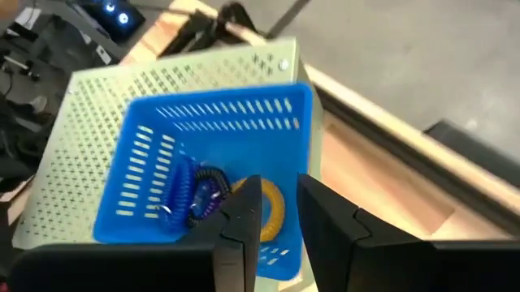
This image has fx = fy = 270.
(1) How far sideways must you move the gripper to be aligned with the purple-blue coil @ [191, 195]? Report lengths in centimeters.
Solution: About 6.6 cm to the left.
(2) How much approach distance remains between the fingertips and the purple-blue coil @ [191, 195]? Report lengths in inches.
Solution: 3.7 in in the pointing direction.
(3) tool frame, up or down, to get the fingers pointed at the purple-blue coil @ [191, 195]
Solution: Move the gripper down.
